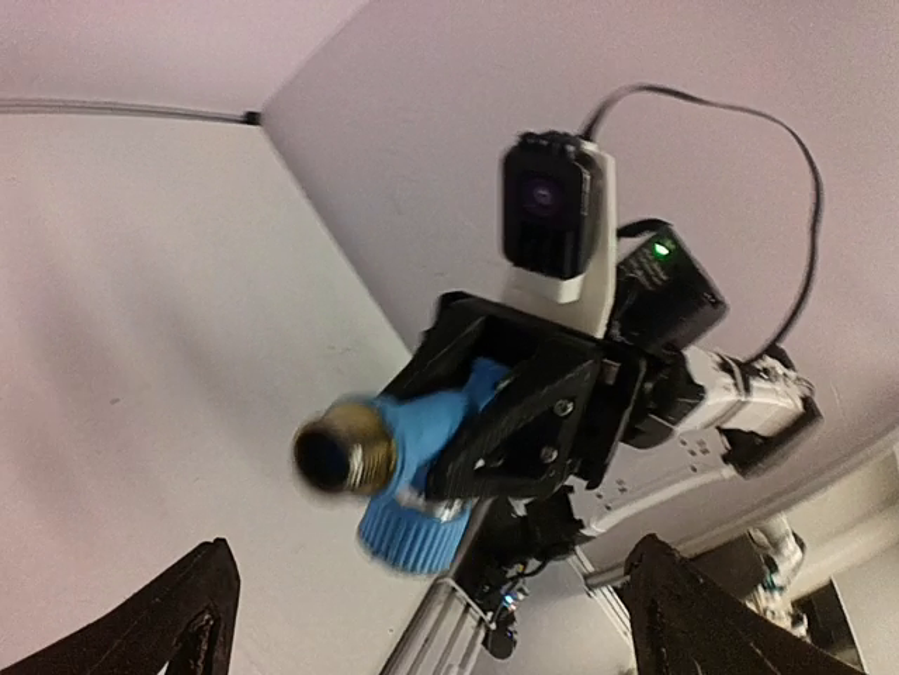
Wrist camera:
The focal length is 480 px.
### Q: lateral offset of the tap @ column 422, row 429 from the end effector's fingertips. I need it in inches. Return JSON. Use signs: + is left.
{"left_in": 0.2}

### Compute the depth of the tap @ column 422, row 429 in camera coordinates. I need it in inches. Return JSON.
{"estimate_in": 6.0}

